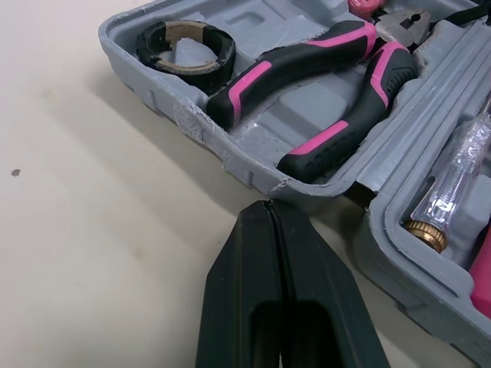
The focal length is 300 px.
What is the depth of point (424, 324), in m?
0.088
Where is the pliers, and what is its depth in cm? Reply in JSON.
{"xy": [397, 32], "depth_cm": 15.9}
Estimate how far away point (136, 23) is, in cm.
13.3
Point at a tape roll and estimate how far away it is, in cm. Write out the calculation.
Pixel: (159, 38)
Opposite edges: (145, 29), (232, 70)
Apparent span = sqrt((232 - 145)**2 + (70 - 29)**2) = 96 px
Physical span ~ 4.4 cm
Depth = focal length * physical span / apparent span = 300 * 4.4 / 96 = 13.8 cm
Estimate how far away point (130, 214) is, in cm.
10.6
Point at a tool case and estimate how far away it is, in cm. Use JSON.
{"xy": [384, 176], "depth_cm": 10.1}
